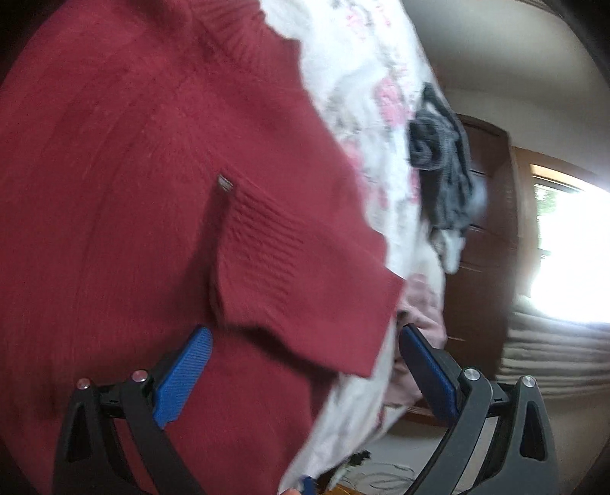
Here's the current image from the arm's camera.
Question: Please tell me whether the surface at [318, 85] or the surface at [351, 385] is farther from the camera.
Answer: the surface at [351, 385]

Question: how much deeper in the frame is the surface at [457, 95] than the surface at [201, 124]
I need it in millimeters.
Answer: 1077 mm

Question: How far back is the surface at [358, 118] relative to the surface at [343, 273], as seen by the camera? I need it in millimeters.
Answer: 42 mm

Question: Estimate the true distance between the surface at [351, 385] and the surface at [318, 85]. I need it in millimeters.
Answer: 419 mm

Question: Quick one: depth of the surface at [312, 403]? I need it in millimeters.
Answer: 211 mm

Question: What's the spatial distance between the surface at [312, 403] and the surface at [201, 124]? I need it in millimeters.
Answer: 254 mm

